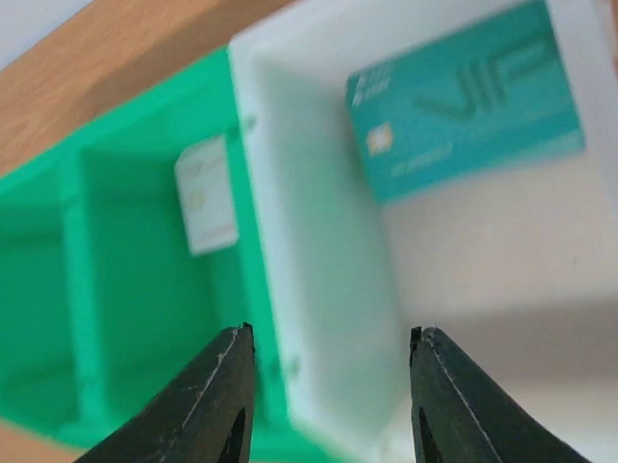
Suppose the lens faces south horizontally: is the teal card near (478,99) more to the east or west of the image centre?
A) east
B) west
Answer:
B
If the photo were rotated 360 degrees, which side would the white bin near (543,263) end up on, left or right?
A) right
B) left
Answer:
A
